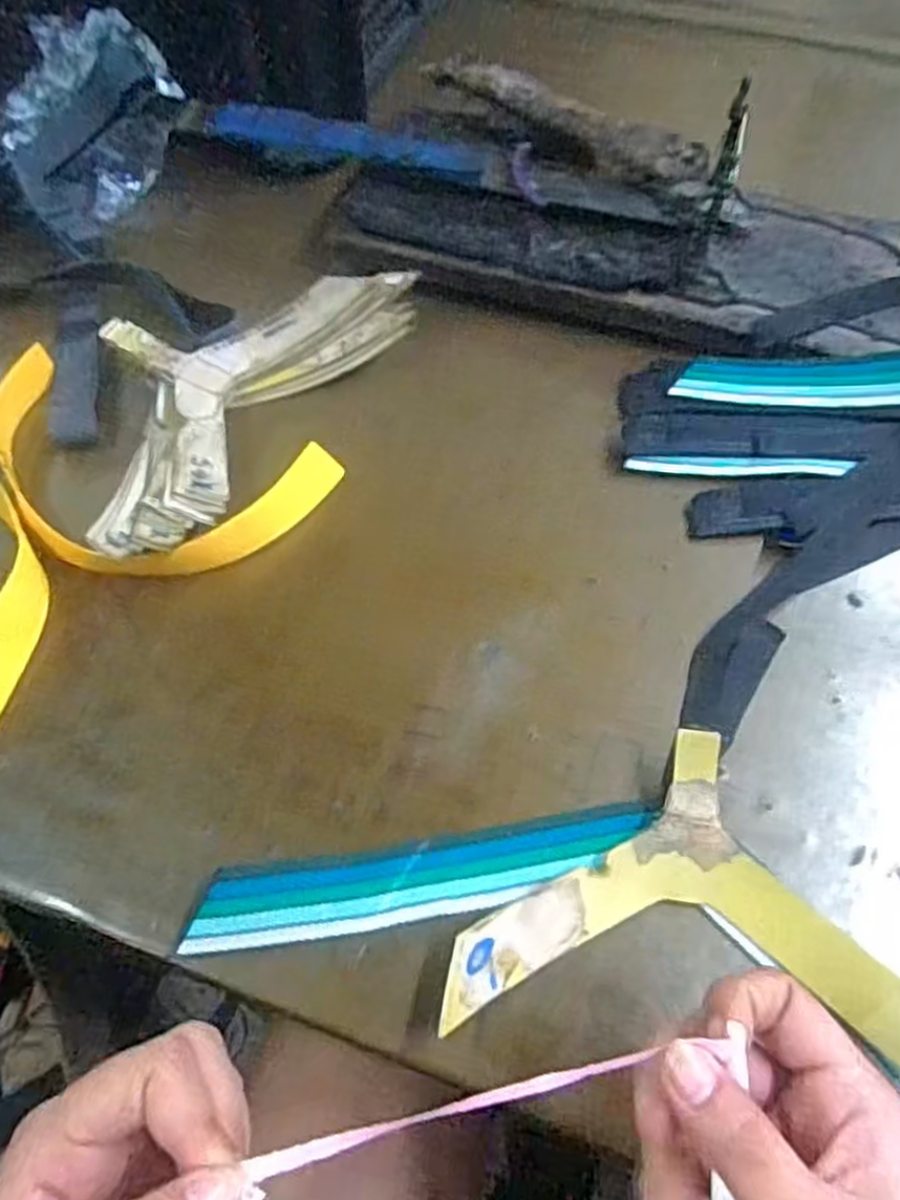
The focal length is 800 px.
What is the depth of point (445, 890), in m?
0.325
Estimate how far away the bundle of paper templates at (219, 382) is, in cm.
44.9
